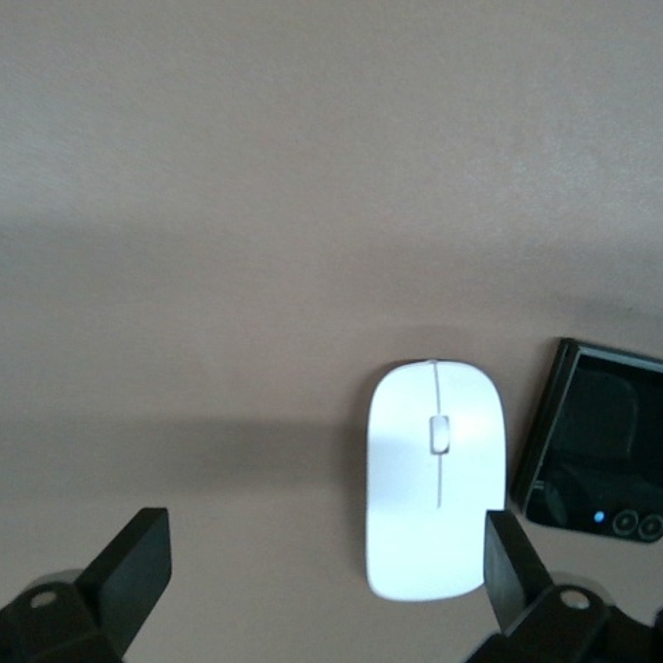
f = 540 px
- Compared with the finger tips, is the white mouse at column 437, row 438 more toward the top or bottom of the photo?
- The white mouse at column 437, row 438 is nearer the top of the photo than the finger tips.
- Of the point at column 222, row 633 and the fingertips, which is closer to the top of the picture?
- The fingertips are nearer the top of the picture than the point at column 222, row 633.
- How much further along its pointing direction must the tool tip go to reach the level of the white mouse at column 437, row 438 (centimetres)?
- The forward offset of the white mouse at column 437, row 438 from the gripper's fingertips along the tool axis is 4.5 cm.
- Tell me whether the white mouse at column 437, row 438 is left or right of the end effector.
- With the gripper as reference, the white mouse at column 437, row 438 sits to the right.
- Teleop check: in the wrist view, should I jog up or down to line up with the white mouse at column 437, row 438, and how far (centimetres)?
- In the end effector frame, the vertical misalignment between the approach axis and the white mouse at column 437, row 438 is 1.9 cm up.
